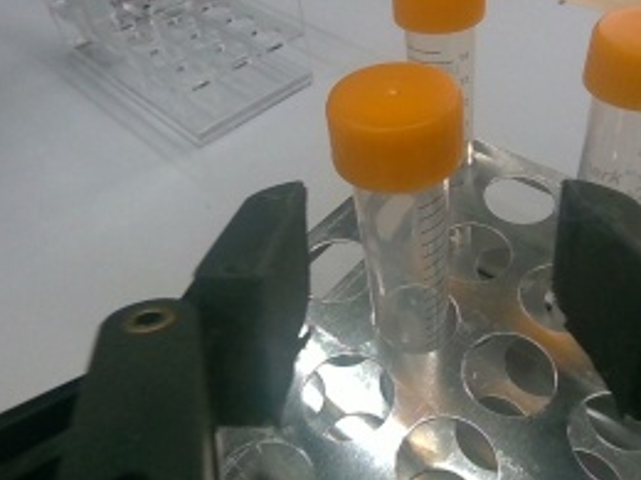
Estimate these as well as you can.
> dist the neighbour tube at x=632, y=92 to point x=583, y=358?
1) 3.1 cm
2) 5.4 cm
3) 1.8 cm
2
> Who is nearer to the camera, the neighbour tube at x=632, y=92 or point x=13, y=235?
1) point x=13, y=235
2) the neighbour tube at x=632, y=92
2
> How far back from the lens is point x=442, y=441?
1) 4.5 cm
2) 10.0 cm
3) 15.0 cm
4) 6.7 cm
2
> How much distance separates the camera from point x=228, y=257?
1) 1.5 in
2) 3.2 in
2
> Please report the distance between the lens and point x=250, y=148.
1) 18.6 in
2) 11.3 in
2
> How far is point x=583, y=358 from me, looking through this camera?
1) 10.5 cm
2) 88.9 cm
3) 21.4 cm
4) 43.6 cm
1
